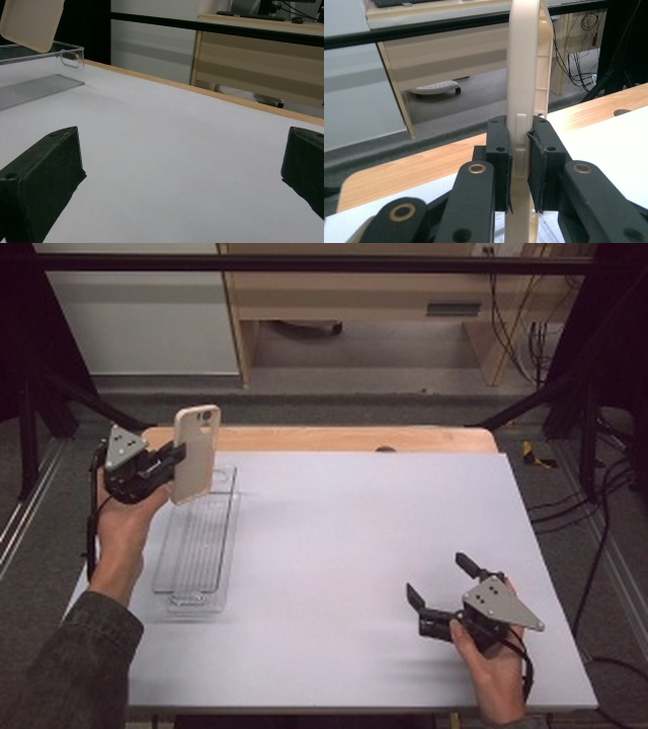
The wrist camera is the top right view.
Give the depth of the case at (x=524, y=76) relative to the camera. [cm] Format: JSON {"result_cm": 8.8}
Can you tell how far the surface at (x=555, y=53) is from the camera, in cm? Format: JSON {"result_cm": 153.7}
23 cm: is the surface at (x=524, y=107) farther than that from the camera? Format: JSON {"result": false}
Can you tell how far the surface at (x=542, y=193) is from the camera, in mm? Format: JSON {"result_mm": 80}
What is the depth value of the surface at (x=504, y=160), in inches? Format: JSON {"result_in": 3.1}
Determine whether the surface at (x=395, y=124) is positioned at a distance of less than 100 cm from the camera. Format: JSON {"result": false}
